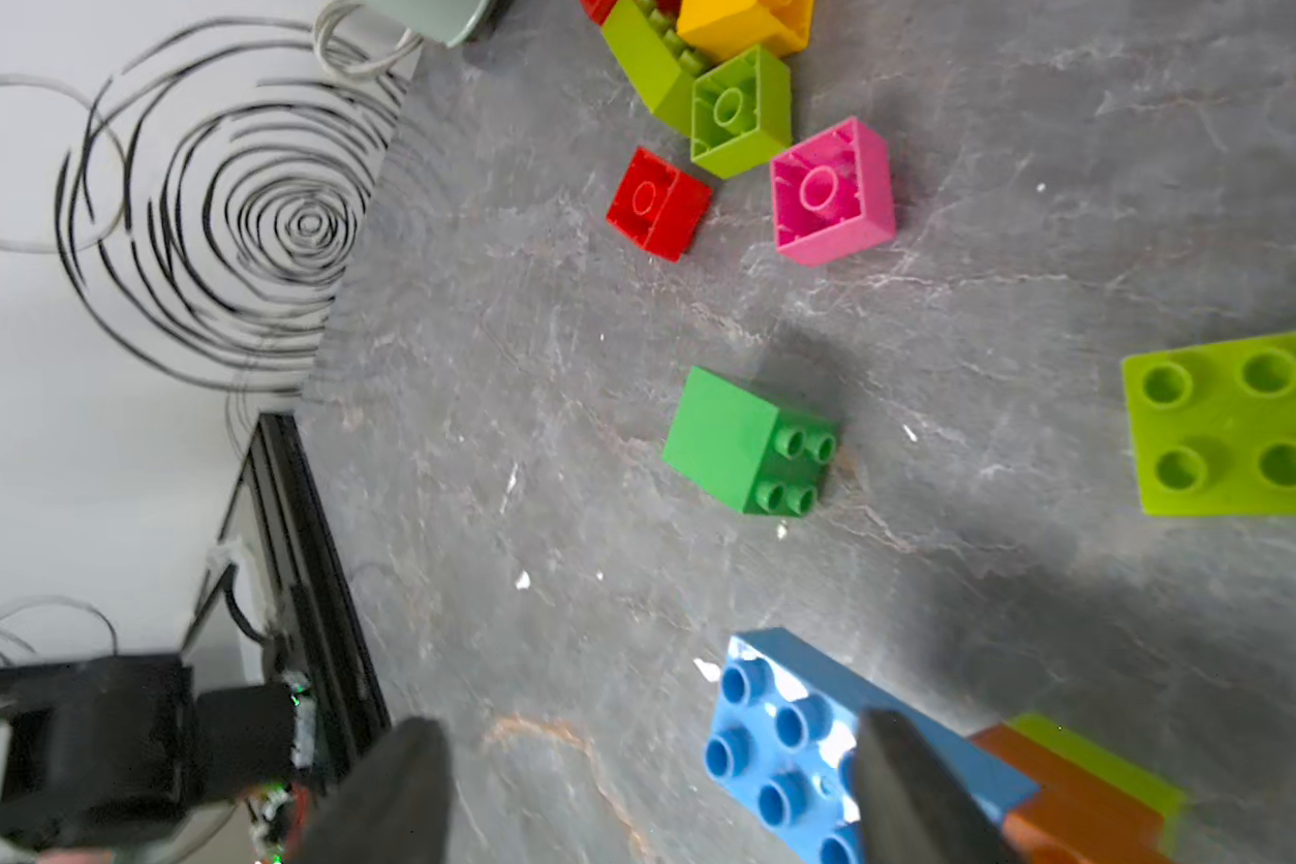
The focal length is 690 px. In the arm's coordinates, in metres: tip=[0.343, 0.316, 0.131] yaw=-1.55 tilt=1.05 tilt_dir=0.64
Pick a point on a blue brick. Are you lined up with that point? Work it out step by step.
Blue brick: pixel (781, 752)
Going straight down, the gripper lands at: (990, 682)
Offset right in the image ≈ -0.024 m
Offset up in the image ≈ -0.010 m
Image right, in the arm's axes = (cos(yaw), sin(yaw)) = (cos(-1.55), sin(-1.55)) = (0.021, -1.000)
Image up, in the arm's axes = (-sin(yaw), cos(yaw)) = (1.000, 0.021)
Move = offset right × image right + offset up × image up = -0.024 × (0.021, -1.000) + (-0.010) × (1.000, 0.021) = (-0.011, 0.024) m
Goal = tip + move = (0.343, 0.316) + (-0.011, 0.024) = (0.332, 0.340) m
Distance to move = √((-0.011)² + 0.024²) = 0.026 m
Lined up (within 0.02 m)? 0.026 ≥ 0.02, so no
